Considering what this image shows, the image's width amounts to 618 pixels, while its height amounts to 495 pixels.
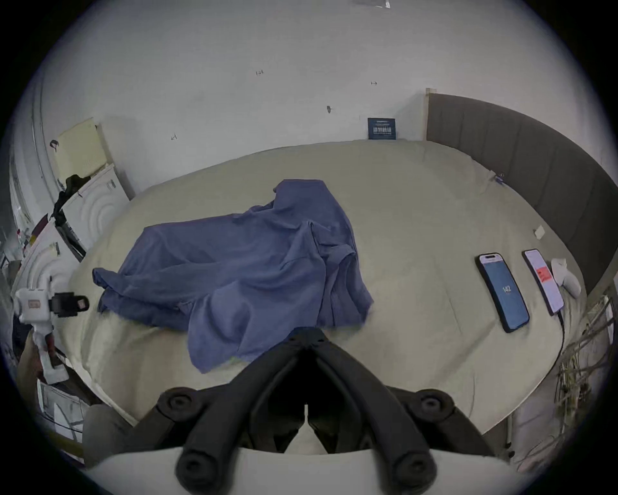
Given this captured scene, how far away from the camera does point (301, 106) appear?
81.2cm

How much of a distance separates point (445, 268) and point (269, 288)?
272mm

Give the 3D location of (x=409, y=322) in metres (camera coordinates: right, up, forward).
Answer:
(0.130, -0.096, 0.201)

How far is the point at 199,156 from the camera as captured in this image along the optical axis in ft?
3.112

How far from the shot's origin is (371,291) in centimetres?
24.1

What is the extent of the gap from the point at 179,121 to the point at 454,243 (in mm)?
1422

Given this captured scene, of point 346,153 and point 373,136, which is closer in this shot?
point 346,153

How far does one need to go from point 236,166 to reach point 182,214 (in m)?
0.414

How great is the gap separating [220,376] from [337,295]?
185 mm

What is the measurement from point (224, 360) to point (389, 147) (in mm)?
940

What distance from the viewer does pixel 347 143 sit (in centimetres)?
85.4

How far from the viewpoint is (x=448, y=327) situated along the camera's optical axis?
18.1cm

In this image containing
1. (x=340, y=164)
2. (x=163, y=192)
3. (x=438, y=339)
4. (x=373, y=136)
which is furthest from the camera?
(x=373, y=136)

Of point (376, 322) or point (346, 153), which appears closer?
point (376, 322)

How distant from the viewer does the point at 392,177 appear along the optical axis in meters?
0.469

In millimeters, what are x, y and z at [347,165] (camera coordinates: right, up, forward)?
(130, 277, 569)

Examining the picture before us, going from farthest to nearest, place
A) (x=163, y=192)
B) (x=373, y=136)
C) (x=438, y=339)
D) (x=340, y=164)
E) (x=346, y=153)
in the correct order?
(x=373, y=136) → (x=163, y=192) → (x=346, y=153) → (x=340, y=164) → (x=438, y=339)

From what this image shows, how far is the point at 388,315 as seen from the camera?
213 mm

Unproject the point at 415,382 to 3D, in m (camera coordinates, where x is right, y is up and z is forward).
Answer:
(0.120, -0.153, 0.148)

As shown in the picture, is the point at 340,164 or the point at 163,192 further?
the point at 163,192

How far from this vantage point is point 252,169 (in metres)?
0.689

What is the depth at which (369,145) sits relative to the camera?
767 mm

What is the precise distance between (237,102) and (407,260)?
1.118 metres
